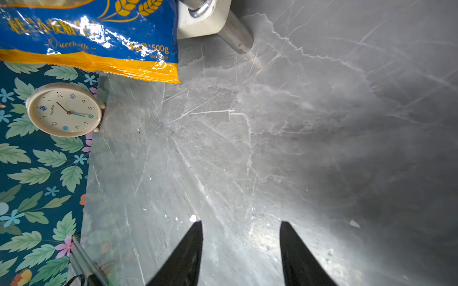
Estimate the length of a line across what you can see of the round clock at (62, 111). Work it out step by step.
Actual span ≈ 13.0 cm
Edge pixels: (56, 135), (71, 84)
Apparent span = √((71 − 56)² + (135 − 84)²) = 53 px
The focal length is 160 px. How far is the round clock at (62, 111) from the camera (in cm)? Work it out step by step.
Depth = focal length × actual span ÷ apparent span = 160 × 13.0 ÷ 53 = 39.2 cm
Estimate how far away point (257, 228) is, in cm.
15.8
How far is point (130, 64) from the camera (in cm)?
15.2
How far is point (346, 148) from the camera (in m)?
0.123
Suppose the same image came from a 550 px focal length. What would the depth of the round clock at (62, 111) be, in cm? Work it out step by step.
Depth = focal length × actual span ÷ apparent span = 550 × 13.0 ÷ 53 = 134.9 cm
